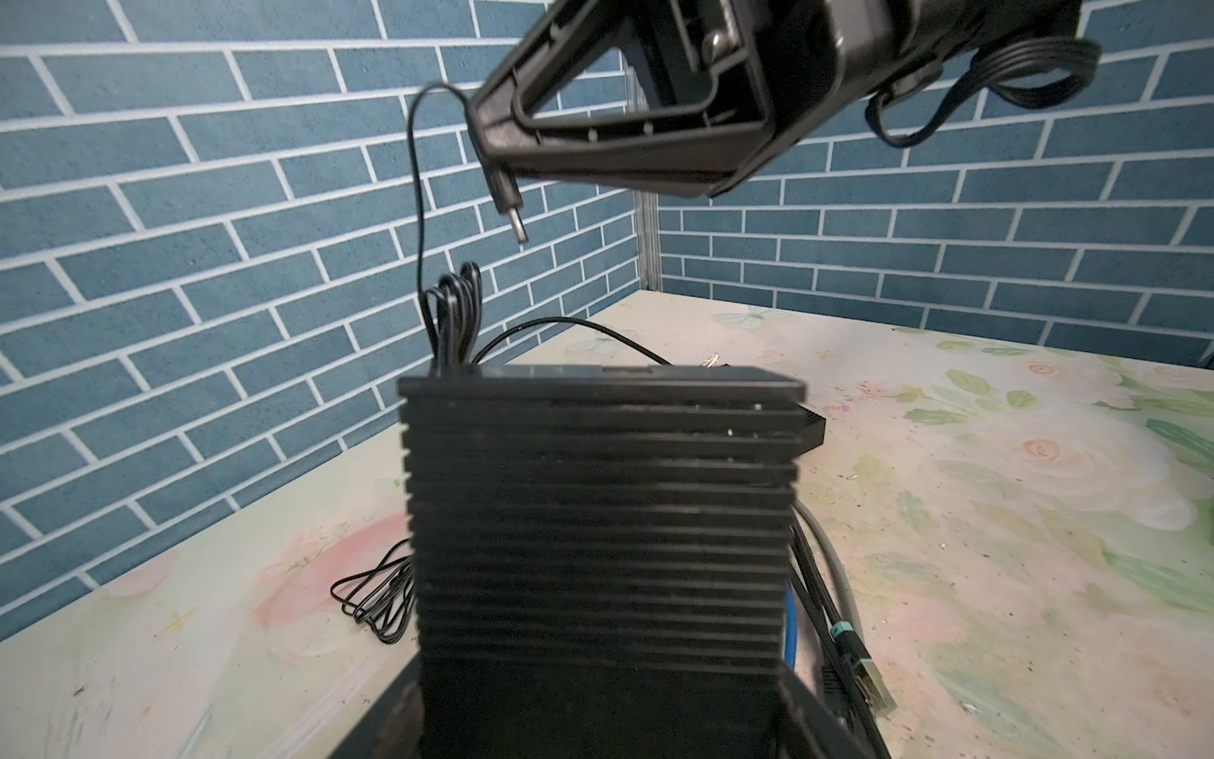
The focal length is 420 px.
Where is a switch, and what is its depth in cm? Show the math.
Position in the image: (600, 526)
Edge pixels: (413, 561), (788, 561)
Span in the image = 788 - 413 = 375 px
Actual span ≈ 6.1 cm
Distance = focal length × actual span / span in the image = 420 × 6.1 / 375 = 6.8 cm
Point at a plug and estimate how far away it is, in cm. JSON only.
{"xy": [508, 197], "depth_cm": 12.5}
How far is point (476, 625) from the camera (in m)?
0.072
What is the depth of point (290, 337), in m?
0.485
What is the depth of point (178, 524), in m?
0.459
